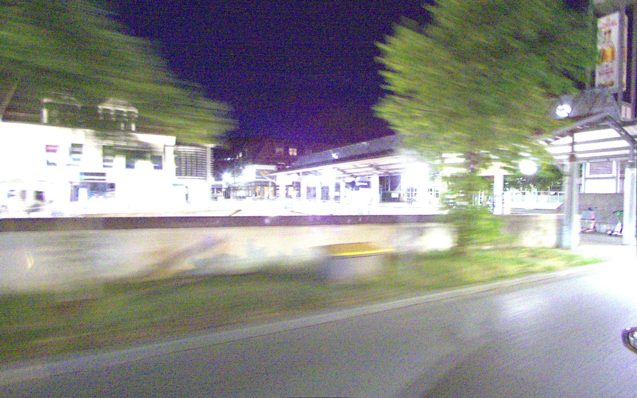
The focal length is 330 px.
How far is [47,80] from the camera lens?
3484mm

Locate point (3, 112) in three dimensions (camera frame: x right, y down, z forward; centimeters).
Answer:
(-2512, -678, 2584)

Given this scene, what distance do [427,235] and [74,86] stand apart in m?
7.56

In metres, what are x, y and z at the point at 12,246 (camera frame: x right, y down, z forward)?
(-4.39, 0.62, 4.65)

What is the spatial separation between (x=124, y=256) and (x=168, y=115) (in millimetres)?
2666

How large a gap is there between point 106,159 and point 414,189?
62.8 meters

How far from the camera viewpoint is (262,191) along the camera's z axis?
58.7 meters

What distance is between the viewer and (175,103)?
3.77 meters

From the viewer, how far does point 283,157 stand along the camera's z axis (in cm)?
6051

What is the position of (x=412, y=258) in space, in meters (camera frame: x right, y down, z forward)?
(1.97, 1.18, 7.03)

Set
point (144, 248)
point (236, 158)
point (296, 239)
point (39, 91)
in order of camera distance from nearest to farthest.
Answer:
point (39, 91)
point (144, 248)
point (296, 239)
point (236, 158)

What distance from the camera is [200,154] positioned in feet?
107

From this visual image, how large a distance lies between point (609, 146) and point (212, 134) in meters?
16.6

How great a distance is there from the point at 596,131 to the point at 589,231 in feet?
18.0

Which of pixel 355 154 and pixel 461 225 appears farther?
pixel 355 154

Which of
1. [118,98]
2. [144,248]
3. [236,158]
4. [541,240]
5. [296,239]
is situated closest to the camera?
[118,98]

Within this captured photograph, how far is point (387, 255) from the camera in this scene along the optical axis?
7.59 m

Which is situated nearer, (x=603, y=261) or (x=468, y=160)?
(x=468, y=160)

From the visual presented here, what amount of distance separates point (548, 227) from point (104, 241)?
40.2 feet

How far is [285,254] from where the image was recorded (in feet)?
21.6

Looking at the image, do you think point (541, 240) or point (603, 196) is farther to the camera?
point (603, 196)

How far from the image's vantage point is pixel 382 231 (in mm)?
7714

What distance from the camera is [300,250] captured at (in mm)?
6782
